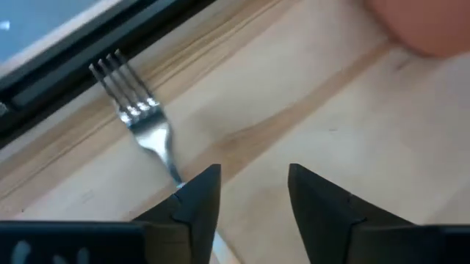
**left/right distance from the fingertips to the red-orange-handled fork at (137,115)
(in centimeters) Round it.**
left 7 centimeters

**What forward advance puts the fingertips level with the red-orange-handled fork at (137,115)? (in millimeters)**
32 millimeters

